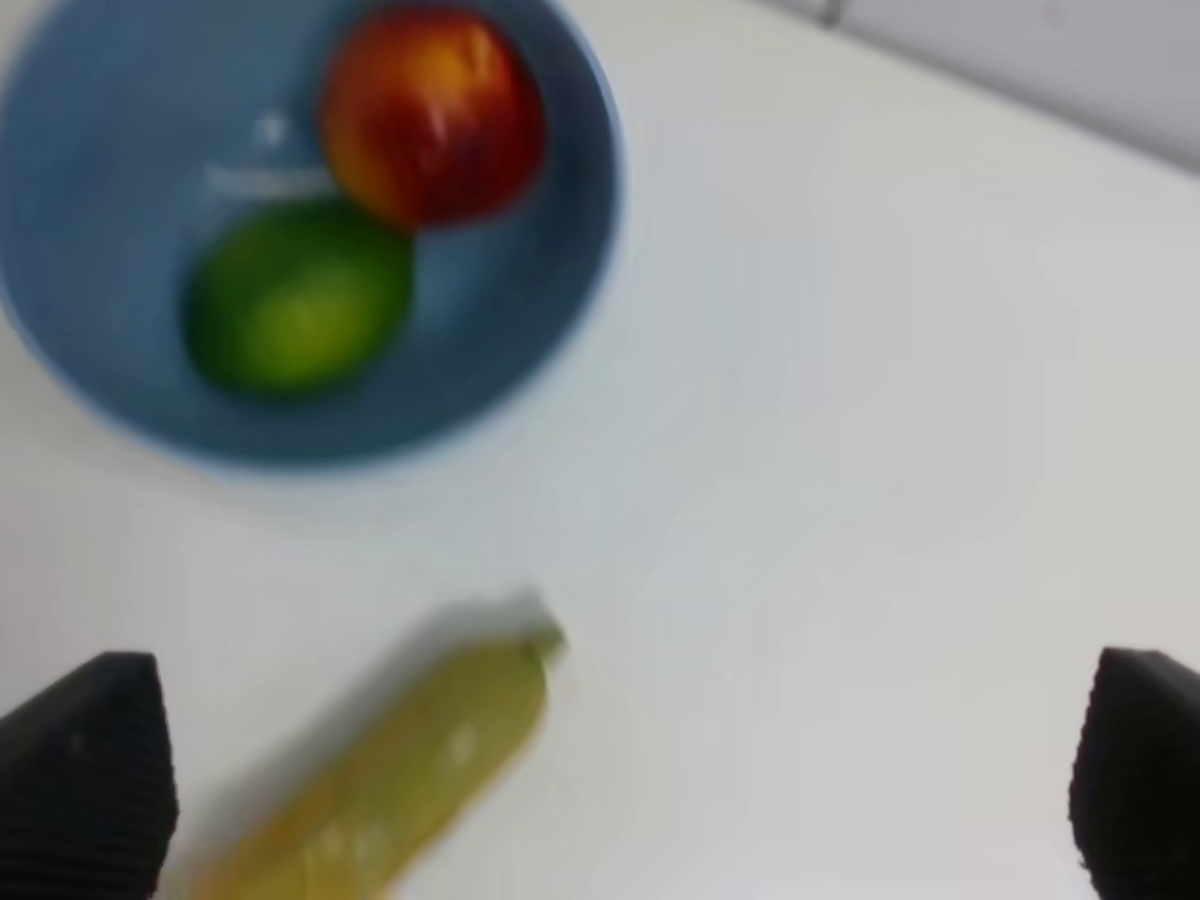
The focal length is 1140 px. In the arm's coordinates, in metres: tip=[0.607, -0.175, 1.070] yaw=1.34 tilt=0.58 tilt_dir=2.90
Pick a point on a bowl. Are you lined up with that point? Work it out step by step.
Bowl: pixel (160, 120)
Where the gripper would land: (570, 684)
Gap right in the picture: about -0.147 m
Gap up in the picture: about 0.197 m
Picture right, in the arm's axes = (cos(yaw), sin(yaw)) = (cos(1.34), sin(1.34)) = (0.229, 0.973)
Picture up, in the arm's axes = (-sin(yaw), cos(yaw)) = (-0.973, 0.229)
Move = gap right * picture right + gap up * picture up = -0.147 * (0.229, 0.973) + 0.197 * (-0.973, 0.229) = (-0.225, -0.098) m
Goal = tip + move = (0.607, -0.175) + (-0.225, -0.098) = (0.382, -0.273) m
Length of the move = sqrt((-0.225)^2 + (-0.098)^2) = 0.245 m
Lined up (within 0.02 m)? 0.245 >= 0.02, so no
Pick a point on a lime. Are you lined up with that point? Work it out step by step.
Lime: pixel (297, 300)
Where the gripper would land: (570, 684)
Gap right in the picture: about -0.095 m
Gap up in the picture: about 0.130 m
Picture right, in the arm's axes = (cos(yaw), sin(yaw)) = (cos(1.34), sin(1.34)) = (0.229, 0.973)
Picture up, in the arm's axes = (-sin(yaw), cos(yaw)) = (-0.973, 0.229)
Move = gap right * picture right + gap up * picture up = -0.095 * (0.229, 0.973) + 0.130 * (-0.973, 0.229) = (-0.148, -0.063) m
Goal = tip + move = (0.607, -0.175) + (-0.148, -0.063) = (0.459, -0.238) m
Length of the move = sqrt((-0.148)^2 + (-0.063)^2) = 0.161 m
Lined up (within 0.02 m)? 0.161 >= 0.02, so no
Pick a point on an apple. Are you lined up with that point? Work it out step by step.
Apple: pixel (432, 104)
Where the gripper would land: (570, 684)
Gap right in the picture: about -0.049 m
Gap up in the picture: about 0.190 m
Picture right, in the arm's axes = (cos(yaw), sin(yaw)) = (cos(1.34), sin(1.34)) = (0.229, 0.973)
Picture up, in the arm's axes = (-sin(yaw), cos(yaw)) = (-0.973, 0.229)
Move = gap right * picture right + gap up * picture up = -0.049 * (0.229, 0.973) + 0.190 * (-0.973, 0.229) = (-0.196, -0.004) m
Goal = tip + move = (0.607, -0.175) + (-0.196, -0.004) = (0.411, -0.179) m
Length of the move = sqrt((-0.196)^2 + (-0.004)^2) = 0.196 m
Lined up (within 0.02 m)? 0.196 >= 0.02, so no
